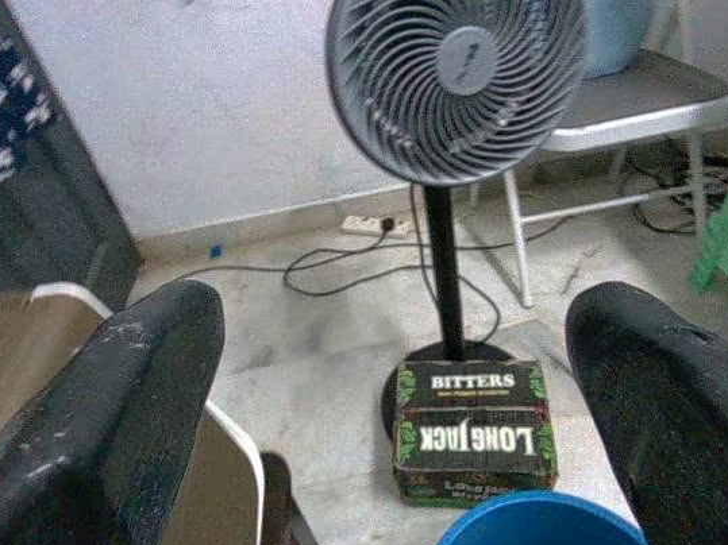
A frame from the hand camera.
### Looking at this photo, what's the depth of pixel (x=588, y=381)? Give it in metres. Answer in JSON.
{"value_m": 0.095}

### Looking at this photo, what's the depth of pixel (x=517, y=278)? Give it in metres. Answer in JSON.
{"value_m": 1.210}

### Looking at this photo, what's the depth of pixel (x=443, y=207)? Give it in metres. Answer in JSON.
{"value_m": 0.750}

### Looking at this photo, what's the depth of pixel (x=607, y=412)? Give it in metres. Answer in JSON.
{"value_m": 0.088}

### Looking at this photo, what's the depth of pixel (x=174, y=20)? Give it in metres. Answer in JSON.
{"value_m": 1.128}

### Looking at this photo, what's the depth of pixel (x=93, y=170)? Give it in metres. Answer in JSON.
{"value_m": 1.258}

